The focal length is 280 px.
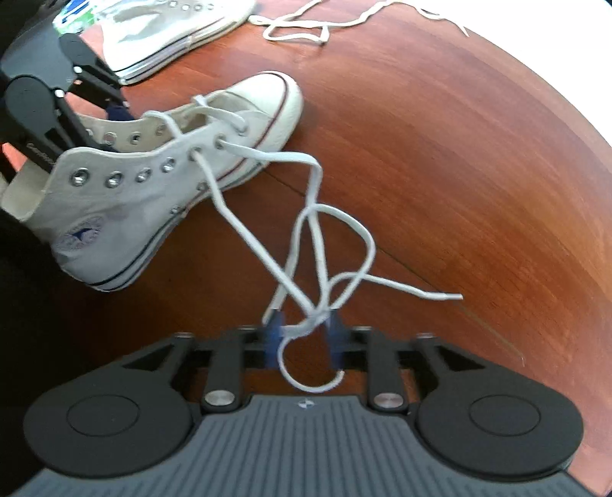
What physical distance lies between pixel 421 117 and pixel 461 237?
134mm

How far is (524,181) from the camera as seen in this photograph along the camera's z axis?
235mm

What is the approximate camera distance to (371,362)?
0.077 m

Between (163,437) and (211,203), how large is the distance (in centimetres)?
20.9

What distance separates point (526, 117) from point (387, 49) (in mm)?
211

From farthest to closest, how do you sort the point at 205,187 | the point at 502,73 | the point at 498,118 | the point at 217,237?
the point at 502,73 > the point at 498,118 > the point at 217,237 > the point at 205,187

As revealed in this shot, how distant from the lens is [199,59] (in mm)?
300

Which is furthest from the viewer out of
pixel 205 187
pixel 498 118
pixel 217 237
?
pixel 498 118

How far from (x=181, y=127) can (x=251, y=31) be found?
250 mm

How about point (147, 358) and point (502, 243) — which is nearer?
point (147, 358)

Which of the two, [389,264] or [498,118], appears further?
[498,118]

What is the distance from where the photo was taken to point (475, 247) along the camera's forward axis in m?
0.214

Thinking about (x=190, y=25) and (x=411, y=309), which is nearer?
(x=411, y=309)

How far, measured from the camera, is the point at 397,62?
290mm

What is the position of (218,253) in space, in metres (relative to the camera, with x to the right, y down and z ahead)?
(-0.066, 0.005, 0.216)

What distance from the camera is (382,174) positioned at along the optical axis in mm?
236

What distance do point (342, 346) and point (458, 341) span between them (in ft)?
0.476

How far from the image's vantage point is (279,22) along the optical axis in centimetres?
31.5

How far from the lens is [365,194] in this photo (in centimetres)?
23.0

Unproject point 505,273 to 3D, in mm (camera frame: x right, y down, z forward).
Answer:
(177, 23, 206)

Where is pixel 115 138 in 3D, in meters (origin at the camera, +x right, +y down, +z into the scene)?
(-0.141, -0.082, 0.170)

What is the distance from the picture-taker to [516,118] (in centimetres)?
26.5

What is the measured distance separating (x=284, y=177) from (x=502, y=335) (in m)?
0.230
